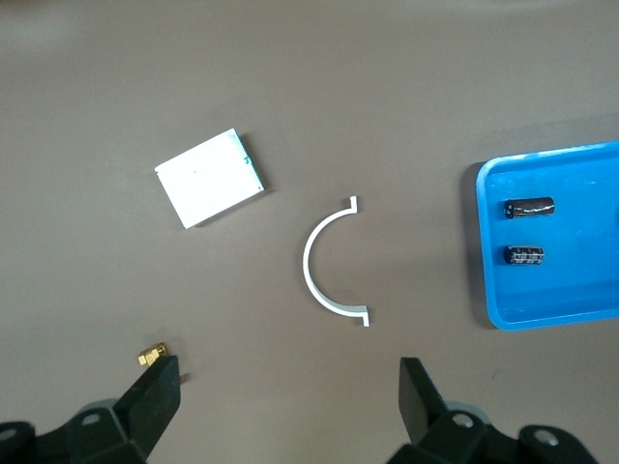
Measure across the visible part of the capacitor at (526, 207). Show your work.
Physical size ≈ 7.0 cm
Edge pixels: (504, 209), (554, 206)
Apparent size = sqrt((554 - 504)^2 + (209 - 206)^2) = 50 px
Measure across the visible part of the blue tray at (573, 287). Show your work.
Physical size ≈ 26.0 cm
Edge pixels: (546, 151), (562, 324)
Apparent size = sqrt((562 - 546)^2 + (324 - 151)^2) = 174 px
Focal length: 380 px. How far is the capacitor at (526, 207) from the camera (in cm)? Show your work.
Distance = focal length * physical size / apparent size = 380 * 7.0 / 50 = 53.2 cm
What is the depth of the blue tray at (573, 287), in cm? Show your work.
Distance = focal length * physical size / apparent size = 380 * 26.0 / 174 = 56.8 cm
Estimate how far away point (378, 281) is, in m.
0.59
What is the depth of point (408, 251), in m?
0.59
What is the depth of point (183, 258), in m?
0.59
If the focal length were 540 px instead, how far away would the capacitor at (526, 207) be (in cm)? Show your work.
Distance = focal length * physical size / apparent size = 540 * 7.0 / 50 = 75.6 cm
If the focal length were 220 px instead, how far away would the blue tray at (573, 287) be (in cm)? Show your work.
Distance = focal length * physical size / apparent size = 220 * 26.0 / 174 = 32.9 cm
